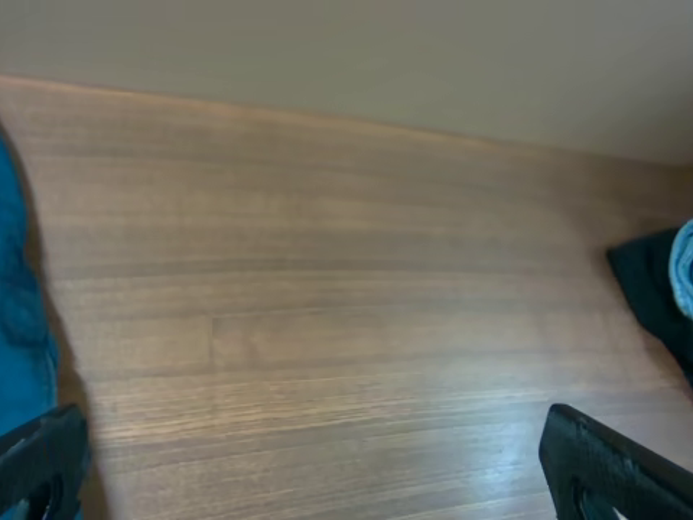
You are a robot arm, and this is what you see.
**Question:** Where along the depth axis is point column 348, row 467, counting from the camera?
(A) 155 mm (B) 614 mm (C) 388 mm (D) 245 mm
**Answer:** C

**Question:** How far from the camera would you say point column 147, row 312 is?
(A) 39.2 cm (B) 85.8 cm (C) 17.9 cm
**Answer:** A

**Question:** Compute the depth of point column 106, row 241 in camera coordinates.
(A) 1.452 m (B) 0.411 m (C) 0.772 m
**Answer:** B

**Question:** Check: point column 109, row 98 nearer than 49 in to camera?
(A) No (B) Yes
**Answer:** B

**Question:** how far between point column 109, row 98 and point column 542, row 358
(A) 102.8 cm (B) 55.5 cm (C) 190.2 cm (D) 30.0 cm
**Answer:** B

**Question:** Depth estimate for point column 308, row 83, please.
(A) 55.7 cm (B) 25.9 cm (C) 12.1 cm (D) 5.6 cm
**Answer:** A

